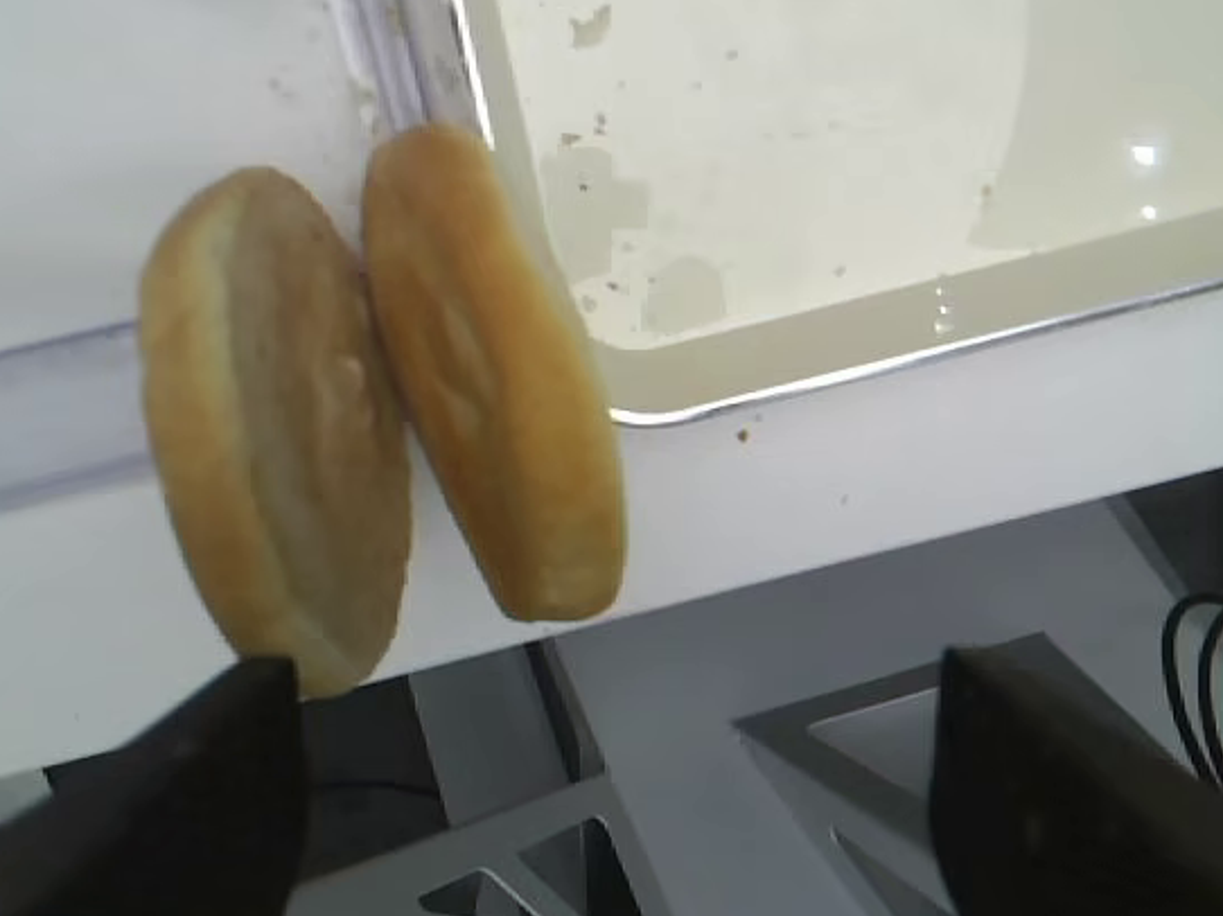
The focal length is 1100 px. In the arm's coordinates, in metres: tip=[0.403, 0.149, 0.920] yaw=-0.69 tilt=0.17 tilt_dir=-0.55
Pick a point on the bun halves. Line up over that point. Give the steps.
Bun halves: pixel (375, 404)
Where the gripper would land: (558, 544)
Error right in the picture ≈ -0.028 m
Error up in the picture ≈ 0.008 m
Picture right, in the arm's axes = (cos(yaw), sin(yaw)) = (cos(-0.69), sin(-0.69)) = (0.771, -0.637)
Picture up, in the arm's axes = (-sin(yaw), cos(yaw)) = (0.637, 0.771)
Move = error right × picture right + error up × picture up = -0.028 × (0.771, -0.637) + 0.008 × (0.637, 0.771) = (-0.016, 0.024) m
Goal = tip + move = (0.403, 0.149) + (-0.016, 0.024) = (0.387, 0.173) m
Length of the move = √((-0.016)² + 0.024²) = 0.029 m
Lined up to begin with (within 0.02 m)? 0.029 ≥ 0.02, so no
